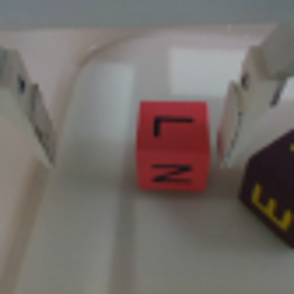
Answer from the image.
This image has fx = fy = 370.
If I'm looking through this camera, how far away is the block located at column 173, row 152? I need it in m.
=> 0.171 m.
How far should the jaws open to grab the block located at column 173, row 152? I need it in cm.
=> 3.3 cm.
